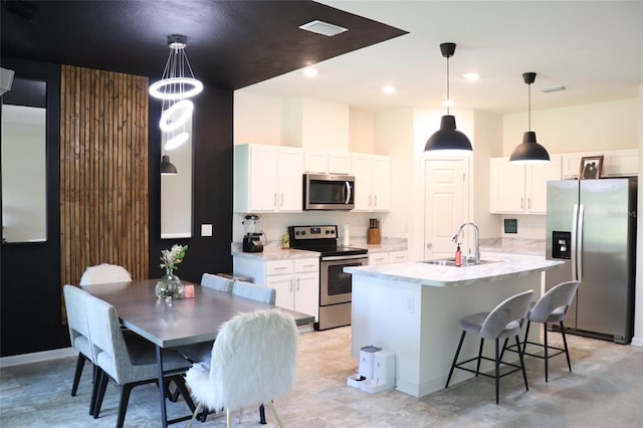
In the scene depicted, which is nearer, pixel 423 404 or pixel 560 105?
pixel 423 404

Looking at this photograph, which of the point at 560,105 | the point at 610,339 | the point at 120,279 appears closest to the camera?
the point at 120,279

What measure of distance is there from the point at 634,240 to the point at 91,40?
5294 mm

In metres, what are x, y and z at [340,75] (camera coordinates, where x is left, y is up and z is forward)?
(-0.18, 1.32, 5.09)

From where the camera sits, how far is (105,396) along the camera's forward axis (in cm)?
375

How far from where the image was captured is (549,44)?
13.2 feet

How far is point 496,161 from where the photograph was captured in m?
6.89

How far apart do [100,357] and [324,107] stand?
4.02m

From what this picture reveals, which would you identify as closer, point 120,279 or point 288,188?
point 120,279

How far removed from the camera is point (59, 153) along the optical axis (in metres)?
4.67

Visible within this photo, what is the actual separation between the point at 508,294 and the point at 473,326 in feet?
3.62

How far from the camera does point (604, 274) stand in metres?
5.44

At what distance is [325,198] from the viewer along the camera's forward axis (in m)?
6.16

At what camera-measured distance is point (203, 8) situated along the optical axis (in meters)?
3.28

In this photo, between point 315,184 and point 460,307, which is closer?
point 460,307

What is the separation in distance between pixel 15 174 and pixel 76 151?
0.53m

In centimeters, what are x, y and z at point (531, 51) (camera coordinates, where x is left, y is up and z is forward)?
(-166, 128, 422)

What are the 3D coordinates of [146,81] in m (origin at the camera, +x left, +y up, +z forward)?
(1.68, 1.26, 5.11)

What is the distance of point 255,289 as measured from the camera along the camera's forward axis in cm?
358

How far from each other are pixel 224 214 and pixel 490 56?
10.0 ft

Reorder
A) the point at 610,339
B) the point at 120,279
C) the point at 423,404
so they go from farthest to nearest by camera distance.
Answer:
the point at 610,339
the point at 120,279
the point at 423,404

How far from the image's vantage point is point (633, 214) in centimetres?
537

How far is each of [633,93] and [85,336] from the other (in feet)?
19.0
